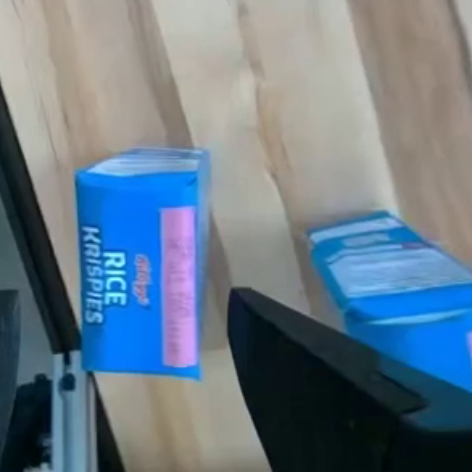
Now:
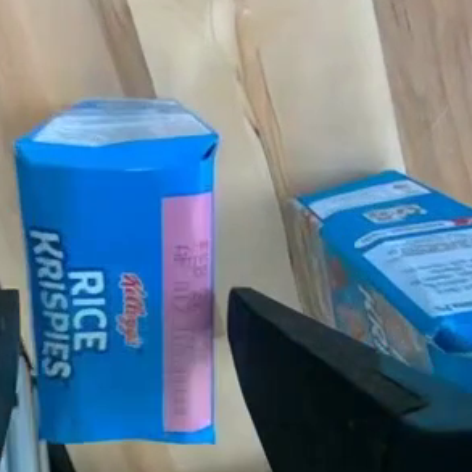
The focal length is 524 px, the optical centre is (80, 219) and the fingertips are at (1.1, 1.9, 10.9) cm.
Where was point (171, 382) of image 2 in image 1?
[168, 330]
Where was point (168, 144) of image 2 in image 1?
[170, 176]
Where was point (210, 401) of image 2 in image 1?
[195, 346]
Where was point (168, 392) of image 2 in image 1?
[166, 337]
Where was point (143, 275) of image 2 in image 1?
[149, 256]
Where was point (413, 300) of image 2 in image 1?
[341, 290]
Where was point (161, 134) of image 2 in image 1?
[168, 170]
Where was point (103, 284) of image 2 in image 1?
[125, 261]
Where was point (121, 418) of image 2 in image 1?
[135, 354]
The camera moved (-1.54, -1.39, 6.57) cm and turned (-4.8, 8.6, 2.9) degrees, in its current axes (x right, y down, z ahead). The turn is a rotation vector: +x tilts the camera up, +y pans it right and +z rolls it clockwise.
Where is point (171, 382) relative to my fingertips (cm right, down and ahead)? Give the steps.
In image 1: (168, 330)
Lens distortion: small
With the camera's turn undone = (168, 330) rotated by (4.8, -8.6, -2.9) degrees = (92, 281)
Shift in y = 281 - 382 = -101 px
Pixels from centre = 281 - 219 = 62 px
Depth = (focal length * move down - pixels from centre * move ahead) / shift = (524 * (-1.39) - 62 * 6.57) / (-101) = (-728.36 - 407.34) / (-101) = -1135.7 / (-101) = 11.2 cm
Right of the camera = (x - centre x) * depth / focal length = (171 - 80) * 11.2 / 524 = 1.9 cm
Down from the camera = (y - centre y) * depth / focal length = (382 - 219) * 11.2 / 524 = 3.5 cm
Offset = (right, down, depth) - fingertips = (1.9, 3.5, 11.2) - (1.1, 1.9, 10.9) = (0.8, 1.6, 0.3) cm
If I closed now, would that point be between the fingertips? maybe
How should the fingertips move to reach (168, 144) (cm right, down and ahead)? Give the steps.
In image 1: (170, 176)
Lens distortion: small
With the camera's turn undone = (170, 176) rotated by (4.8, -8.6, -2.9) degrees = (88, 130)
Shift in x = 88 - 168 = -80 px
Pixels from centre = 88 - 80 = 8 px
Depth = (focal length * move right - pixels from centre * move ahead) / shift = (524 * (-1.54) - 8 * 6.57) / (-80) = (-806.96 - 52.56) / (-80) = -859.52 / (-80) = 10.7 cm
Right of the camera = (x - centre x) * depth / focal length = (168 - 80) * 10.7 / 524 = 1.8 cm
Down from the camera = (y - centre y) * depth / focal length = (144 - 219) * 10.7 / 524 = -1.5 cm
Offset = (right, down, depth) - fingertips = (1.8, -1.5, 10.7) - (1.1, 1.9, 10.9) = (0.7, -3.4, -0.2) cm
If I closed now, would that point be between the fingertips? no
